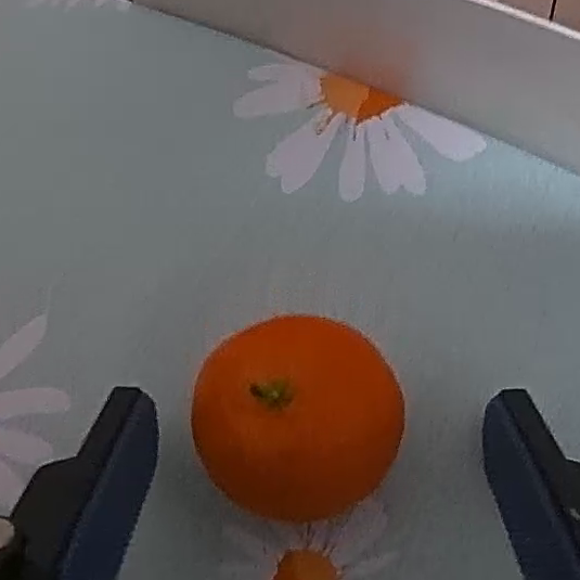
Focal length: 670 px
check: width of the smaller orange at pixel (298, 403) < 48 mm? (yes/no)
Yes
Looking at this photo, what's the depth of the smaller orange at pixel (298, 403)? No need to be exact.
99 mm
